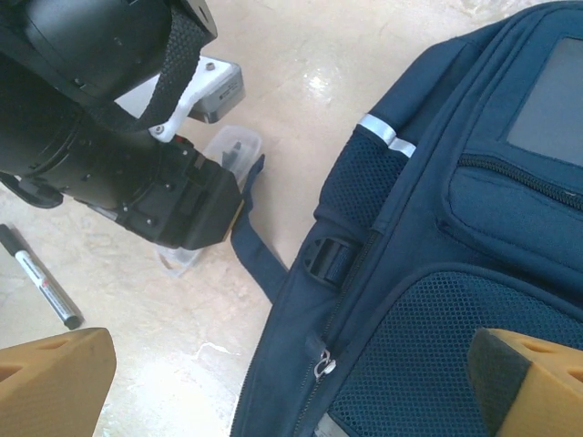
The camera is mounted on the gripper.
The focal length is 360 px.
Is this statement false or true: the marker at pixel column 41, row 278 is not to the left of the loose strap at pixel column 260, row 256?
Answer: false
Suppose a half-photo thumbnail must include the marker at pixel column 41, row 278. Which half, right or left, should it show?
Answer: left
